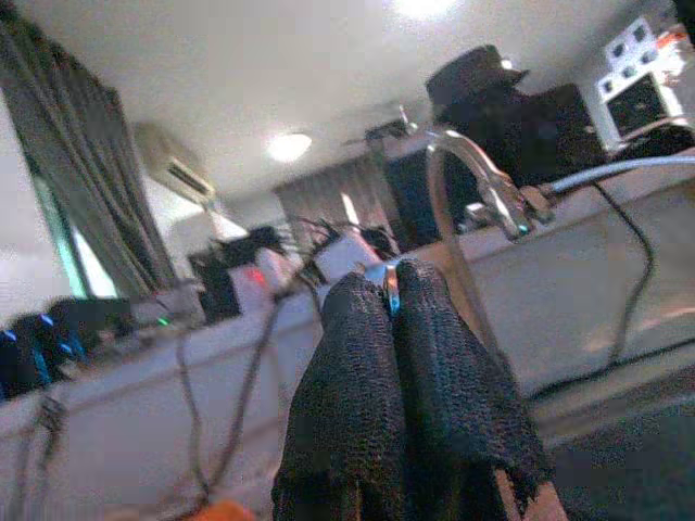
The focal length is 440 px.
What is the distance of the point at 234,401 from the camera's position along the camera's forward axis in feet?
1.715

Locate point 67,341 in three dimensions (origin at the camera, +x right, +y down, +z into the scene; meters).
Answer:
(-0.372, 0.107, 0.572)

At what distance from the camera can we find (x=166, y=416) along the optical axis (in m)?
0.523

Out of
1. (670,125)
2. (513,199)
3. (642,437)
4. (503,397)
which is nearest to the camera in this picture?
(503,397)

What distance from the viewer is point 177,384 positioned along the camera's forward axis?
525 mm

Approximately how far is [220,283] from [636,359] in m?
0.549

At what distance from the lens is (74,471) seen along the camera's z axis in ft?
1.705

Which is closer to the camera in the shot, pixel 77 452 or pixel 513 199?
pixel 513 199

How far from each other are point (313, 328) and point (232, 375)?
111mm

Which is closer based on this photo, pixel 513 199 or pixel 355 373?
pixel 355 373

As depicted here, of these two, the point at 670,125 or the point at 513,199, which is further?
the point at 670,125

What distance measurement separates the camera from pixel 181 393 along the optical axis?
524 millimetres

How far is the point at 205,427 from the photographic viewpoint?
52.1 centimetres

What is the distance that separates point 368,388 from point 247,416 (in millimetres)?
509

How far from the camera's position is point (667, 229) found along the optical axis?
55.8 cm

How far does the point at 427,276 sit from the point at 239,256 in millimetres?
536

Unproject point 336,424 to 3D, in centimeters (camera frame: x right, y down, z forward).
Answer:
(-0.2, 2.2, 5.9)

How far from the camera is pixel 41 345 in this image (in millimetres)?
580

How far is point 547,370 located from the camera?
552mm

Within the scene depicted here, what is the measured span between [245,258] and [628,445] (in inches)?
19.34

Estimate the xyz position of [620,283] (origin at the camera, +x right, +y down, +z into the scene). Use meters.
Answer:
(0.348, 0.030, 0.557)

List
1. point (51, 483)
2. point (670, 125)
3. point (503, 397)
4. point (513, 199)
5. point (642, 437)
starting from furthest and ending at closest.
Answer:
point (670, 125) → point (51, 483) → point (642, 437) → point (513, 199) → point (503, 397)

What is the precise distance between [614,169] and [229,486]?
53.0 centimetres
